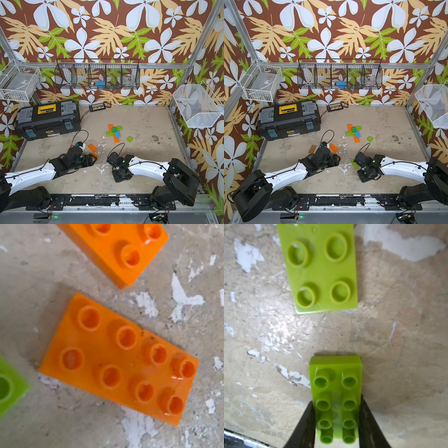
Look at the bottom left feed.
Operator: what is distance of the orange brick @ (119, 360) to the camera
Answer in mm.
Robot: 133 millimetres.
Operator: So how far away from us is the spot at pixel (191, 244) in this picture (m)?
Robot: 0.16 metres.
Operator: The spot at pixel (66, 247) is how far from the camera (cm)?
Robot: 14 centimetres.
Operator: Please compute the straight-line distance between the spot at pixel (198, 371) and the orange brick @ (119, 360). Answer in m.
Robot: 0.05 metres.
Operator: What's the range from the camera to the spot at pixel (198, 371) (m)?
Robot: 0.16 metres.
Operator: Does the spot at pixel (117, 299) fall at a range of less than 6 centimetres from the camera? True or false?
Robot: False.
